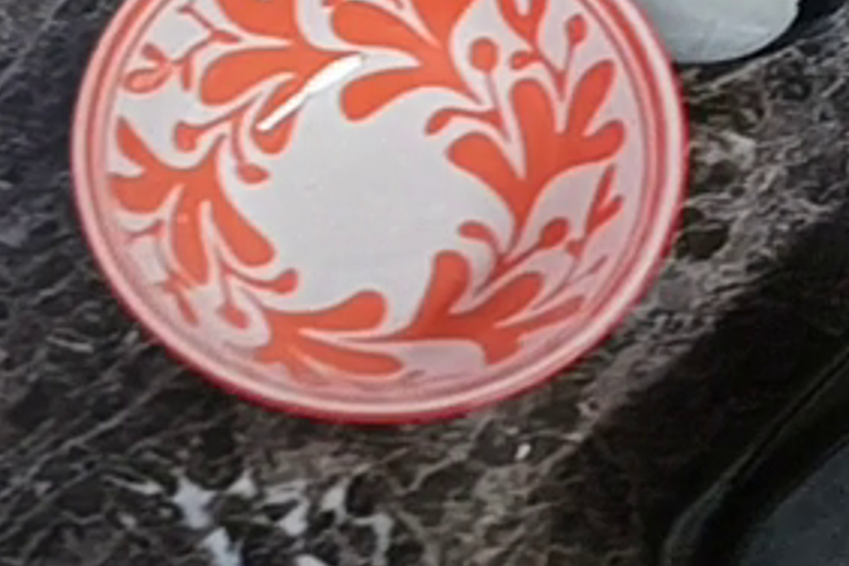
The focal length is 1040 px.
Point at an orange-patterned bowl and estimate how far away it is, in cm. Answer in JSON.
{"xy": [380, 133], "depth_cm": 23.4}
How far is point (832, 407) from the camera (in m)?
0.191
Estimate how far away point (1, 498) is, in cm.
22.6
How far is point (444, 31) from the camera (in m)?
0.226
